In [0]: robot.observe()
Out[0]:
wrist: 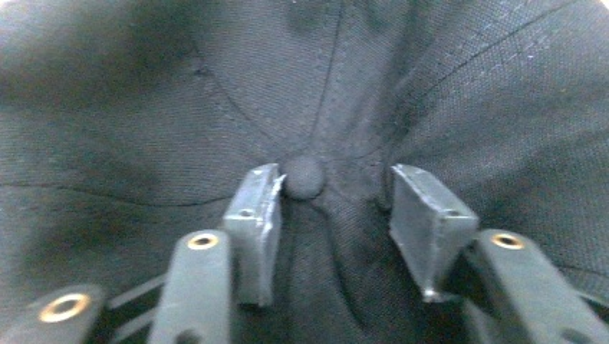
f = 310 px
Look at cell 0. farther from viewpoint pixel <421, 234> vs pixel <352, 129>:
pixel <352, 129>
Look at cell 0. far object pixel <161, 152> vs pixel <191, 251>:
pixel <161, 152>
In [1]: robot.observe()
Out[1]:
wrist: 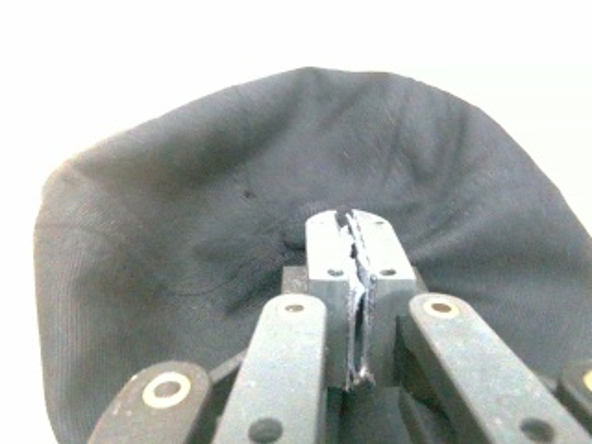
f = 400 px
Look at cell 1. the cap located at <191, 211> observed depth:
17.1 centimeters
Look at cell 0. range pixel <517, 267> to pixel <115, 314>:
8.0 centimeters
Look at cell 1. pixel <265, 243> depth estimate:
17.0 centimeters
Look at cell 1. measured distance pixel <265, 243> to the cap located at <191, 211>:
3.4 centimeters
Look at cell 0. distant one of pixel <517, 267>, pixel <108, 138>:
pixel <108, 138>
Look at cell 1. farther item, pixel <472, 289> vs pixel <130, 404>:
pixel <472, 289>
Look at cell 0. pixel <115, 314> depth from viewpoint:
6.2 centimeters
